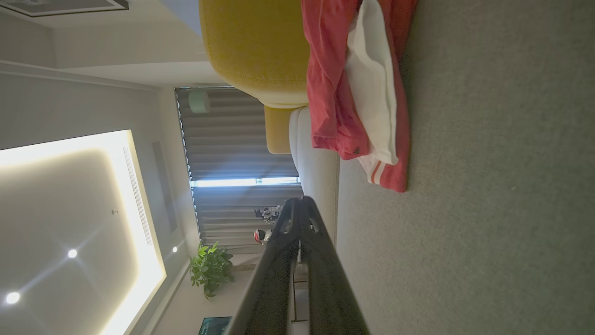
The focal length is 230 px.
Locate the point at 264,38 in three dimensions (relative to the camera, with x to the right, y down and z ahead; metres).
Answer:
(-0.073, -0.323, 0.496)

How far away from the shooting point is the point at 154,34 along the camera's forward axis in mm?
1598

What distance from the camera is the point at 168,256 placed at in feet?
11.72

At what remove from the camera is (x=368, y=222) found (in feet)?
0.92

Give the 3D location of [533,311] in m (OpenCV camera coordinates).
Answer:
(0.116, 0.062, 0.106)

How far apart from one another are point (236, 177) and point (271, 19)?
11.993ft

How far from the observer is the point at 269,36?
494 millimetres

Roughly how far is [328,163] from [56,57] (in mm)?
2262

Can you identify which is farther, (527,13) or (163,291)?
(163,291)

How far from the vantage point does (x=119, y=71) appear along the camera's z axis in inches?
76.13

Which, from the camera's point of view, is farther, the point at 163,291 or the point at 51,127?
the point at 163,291

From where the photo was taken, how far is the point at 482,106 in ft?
0.41

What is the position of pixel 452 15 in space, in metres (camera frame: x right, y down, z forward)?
(0.098, -0.109, 0.140)

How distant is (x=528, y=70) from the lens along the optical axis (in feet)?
0.33

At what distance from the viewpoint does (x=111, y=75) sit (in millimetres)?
2053

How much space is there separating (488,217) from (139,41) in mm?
2212

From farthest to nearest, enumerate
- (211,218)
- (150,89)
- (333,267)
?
(211,218), (150,89), (333,267)

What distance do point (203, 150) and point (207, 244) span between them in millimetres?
1791

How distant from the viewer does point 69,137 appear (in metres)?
1.95

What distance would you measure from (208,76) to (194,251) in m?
3.06

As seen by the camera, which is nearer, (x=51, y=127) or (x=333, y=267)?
(x=333, y=267)

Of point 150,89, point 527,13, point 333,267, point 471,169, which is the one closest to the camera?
point 333,267

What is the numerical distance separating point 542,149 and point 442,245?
0.09 meters
